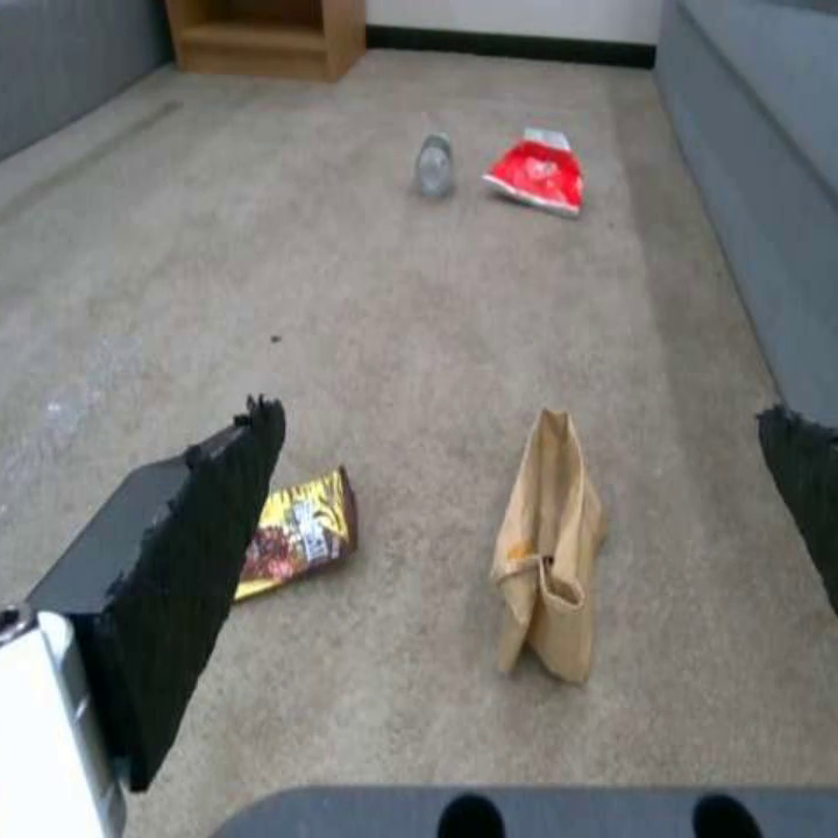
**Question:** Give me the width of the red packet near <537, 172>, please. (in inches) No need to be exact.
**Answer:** It's about 6 inches across.

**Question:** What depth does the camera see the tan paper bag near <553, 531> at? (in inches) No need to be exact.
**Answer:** It's roughly 18 inches from the lens.

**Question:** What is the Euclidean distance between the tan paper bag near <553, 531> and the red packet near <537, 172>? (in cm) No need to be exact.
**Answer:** Somewhere around 61 centimetres.

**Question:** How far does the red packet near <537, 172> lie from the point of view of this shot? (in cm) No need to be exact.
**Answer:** I'd say 93 centimetres.

